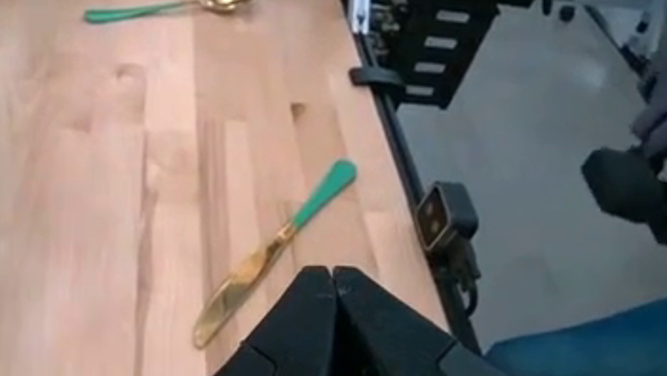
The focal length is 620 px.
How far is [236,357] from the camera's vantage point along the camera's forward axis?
6.9 centimetres

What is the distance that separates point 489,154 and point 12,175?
1758 mm

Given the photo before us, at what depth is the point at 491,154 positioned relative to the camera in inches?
80.88

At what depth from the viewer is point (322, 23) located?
2.395 ft

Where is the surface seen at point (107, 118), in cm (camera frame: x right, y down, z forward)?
(-20.4, -6.2, 53.5)

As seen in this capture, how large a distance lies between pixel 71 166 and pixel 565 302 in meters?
1.501

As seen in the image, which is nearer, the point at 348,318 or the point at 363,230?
the point at 348,318

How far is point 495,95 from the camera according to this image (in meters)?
2.302

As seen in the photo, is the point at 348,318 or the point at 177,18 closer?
the point at 348,318

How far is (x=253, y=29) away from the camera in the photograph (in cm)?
68.6

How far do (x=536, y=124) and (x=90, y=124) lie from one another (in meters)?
1.952

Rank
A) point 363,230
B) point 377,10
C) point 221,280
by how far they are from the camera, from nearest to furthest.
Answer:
point 221,280 < point 363,230 < point 377,10

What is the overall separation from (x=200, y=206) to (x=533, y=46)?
7.891 ft

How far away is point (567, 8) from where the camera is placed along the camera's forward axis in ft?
9.669

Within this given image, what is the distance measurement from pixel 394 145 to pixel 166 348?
306mm

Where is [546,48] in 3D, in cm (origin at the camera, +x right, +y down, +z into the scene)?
(87.0, -57.8, 264.6)

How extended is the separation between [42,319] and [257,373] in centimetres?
38.0

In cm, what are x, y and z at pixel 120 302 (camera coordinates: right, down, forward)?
(-14.9, 8.0, 41.5)

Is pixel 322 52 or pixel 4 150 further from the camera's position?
pixel 322 52

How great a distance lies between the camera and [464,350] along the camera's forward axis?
0.076 m

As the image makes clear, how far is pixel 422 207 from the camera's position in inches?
20.66

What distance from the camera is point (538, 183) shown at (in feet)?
6.627

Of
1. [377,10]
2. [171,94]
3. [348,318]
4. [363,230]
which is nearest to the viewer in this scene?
[348,318]
